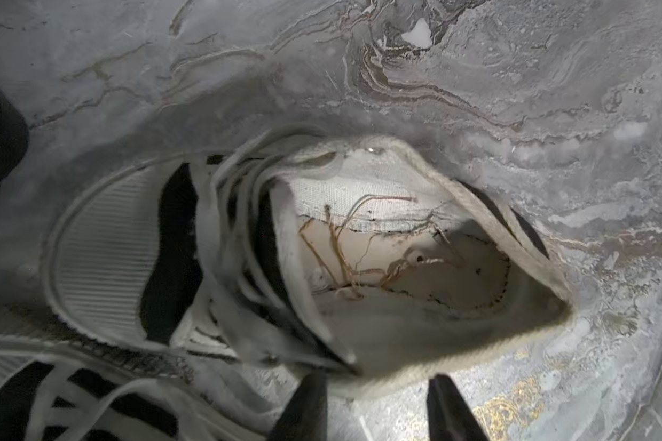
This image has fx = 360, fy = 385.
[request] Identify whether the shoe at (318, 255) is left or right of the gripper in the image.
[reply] left
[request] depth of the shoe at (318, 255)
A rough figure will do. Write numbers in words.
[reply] twenty-one centimetres
